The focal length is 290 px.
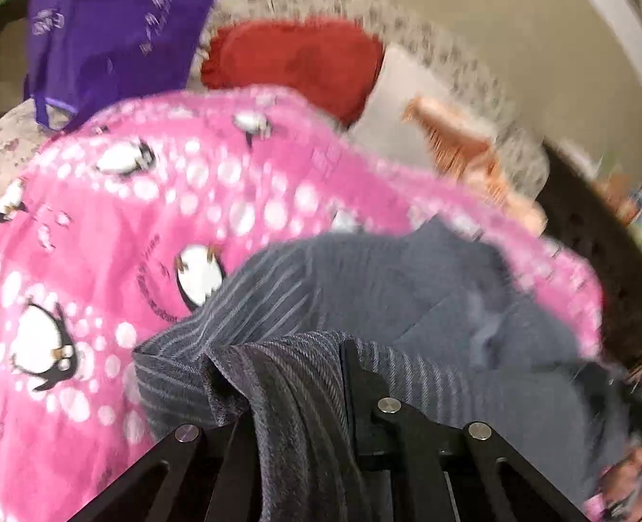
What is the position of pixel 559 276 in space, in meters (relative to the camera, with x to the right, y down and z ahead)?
(0.426, 0.018, 0.402)

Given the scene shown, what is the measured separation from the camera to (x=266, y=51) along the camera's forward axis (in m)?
0.534

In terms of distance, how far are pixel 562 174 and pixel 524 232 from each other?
35.29 inches

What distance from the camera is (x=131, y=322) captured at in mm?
133

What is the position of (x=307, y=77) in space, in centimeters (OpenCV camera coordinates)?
(-3.2, -41.7, 57.7)

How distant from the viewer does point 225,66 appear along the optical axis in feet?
1.760

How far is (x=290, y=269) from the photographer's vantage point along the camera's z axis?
16.7 centimetres

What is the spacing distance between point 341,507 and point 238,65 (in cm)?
71.9

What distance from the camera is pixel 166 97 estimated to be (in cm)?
32.7

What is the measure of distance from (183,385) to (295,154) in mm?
181

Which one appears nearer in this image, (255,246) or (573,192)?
(255,246)

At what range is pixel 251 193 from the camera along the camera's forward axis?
0.195 metres

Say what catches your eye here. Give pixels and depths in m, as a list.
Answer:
- red pillow [294, 62]: 0.556 m
- pink blanket [92, 235]: 0.144 m
- striped grey garment [380, 291]: 0.188 m

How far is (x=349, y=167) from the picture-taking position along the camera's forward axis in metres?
0.248

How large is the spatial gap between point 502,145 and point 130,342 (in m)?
1.086

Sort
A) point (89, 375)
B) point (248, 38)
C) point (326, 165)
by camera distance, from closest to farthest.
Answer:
point (89, 375)
point (326, 165)
point (248, 38)

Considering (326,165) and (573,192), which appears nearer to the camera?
(326,165)

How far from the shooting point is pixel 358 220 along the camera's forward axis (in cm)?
21.9
